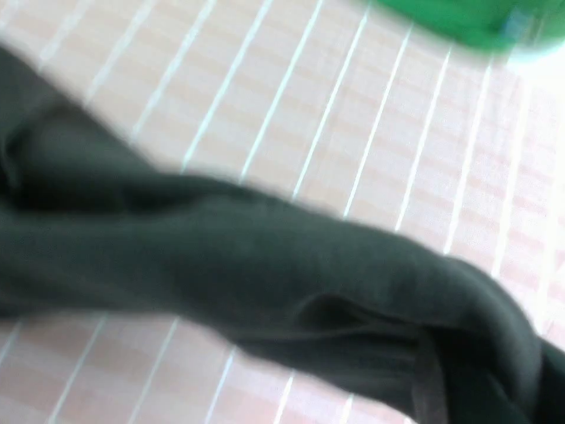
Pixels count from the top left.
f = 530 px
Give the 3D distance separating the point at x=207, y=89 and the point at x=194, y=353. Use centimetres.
Approx. 22.5 cm

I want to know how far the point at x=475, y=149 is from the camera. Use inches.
Approx. 20.5 in

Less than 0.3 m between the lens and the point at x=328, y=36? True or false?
False

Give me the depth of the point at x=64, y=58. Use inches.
Approx. 17.2 in

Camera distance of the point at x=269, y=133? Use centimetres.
Approx. 46.6 cm

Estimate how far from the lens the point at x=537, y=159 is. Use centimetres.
Approx. 53.7 cm

